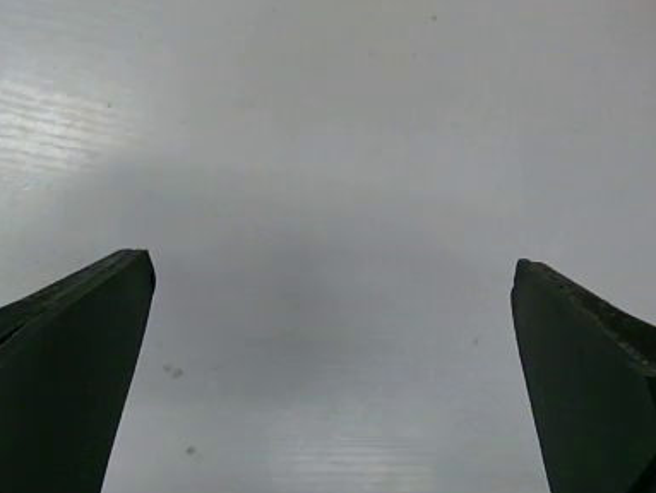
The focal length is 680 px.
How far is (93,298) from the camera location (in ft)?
0.40

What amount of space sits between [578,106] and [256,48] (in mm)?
191

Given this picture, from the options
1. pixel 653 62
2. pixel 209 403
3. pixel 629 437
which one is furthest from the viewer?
pixel 653 62

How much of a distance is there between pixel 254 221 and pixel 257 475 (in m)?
0.12

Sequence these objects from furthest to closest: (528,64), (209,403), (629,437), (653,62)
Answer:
(653,62), (528,64), (209,403), (629,437)

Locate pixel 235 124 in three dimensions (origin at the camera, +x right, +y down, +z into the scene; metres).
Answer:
(-0.044, -0.059, 0.319)

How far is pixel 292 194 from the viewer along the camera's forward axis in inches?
13.06

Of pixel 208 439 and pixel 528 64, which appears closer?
pixel 208 439

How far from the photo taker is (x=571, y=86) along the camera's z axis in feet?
1.24

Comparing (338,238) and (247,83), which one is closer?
(247,83)

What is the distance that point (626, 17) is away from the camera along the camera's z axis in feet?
1.27

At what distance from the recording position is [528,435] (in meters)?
0.39

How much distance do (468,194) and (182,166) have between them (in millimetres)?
153

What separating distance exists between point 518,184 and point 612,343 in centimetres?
29.2

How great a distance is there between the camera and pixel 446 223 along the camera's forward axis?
1.183 ft

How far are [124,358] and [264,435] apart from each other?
0.21 m

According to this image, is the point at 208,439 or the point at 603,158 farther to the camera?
the point at 603,158

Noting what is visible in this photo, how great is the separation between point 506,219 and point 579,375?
27.7 cm

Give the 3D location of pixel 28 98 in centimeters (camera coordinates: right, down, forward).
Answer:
(-12.9, -6.4, 29.0)

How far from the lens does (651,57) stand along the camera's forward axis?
39.5 centimetres

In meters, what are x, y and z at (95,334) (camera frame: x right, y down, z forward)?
(-0.042, 0.016, 0.123)

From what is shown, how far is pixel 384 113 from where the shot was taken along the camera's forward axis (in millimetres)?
343

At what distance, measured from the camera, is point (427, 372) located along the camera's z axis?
366 millimetres
